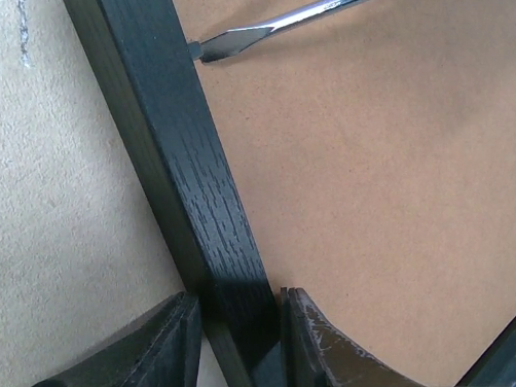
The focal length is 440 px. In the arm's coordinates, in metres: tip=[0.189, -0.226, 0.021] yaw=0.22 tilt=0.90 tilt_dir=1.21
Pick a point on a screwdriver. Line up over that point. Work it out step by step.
Screwdriver: pixel (224, 45)
Where the gripper would land: (242, 299)
Gap right in the picture ~ -0.009 m
Gap up in the picture ~ 0.079 m
Picture right, in the arm's axes = (cos(yaw), sin(yaw)) = (cos(0.22), sin(0.22)) = (0.976, 0.218)
Picture up, in the arm's axes = (-sin(yaw), cos(yaw)) = (-0.218, 0.976)
Move = gap right * picture right + gap up * picture up = -0.009 * (0.976, 0.218) + 0.079 * (-0.218, 0.976) = (-0.026, 0.075) m
Goal = tip + move = (0.189, -0.226) + (-0.026, 0.075) = (0.163, -0.151) m
Distance to move = sqrt((-0.026)**2 + 0.075**2) = 0.079 m
Already lined up (within 0.02 m)? 0.079 >= 0.02, so no
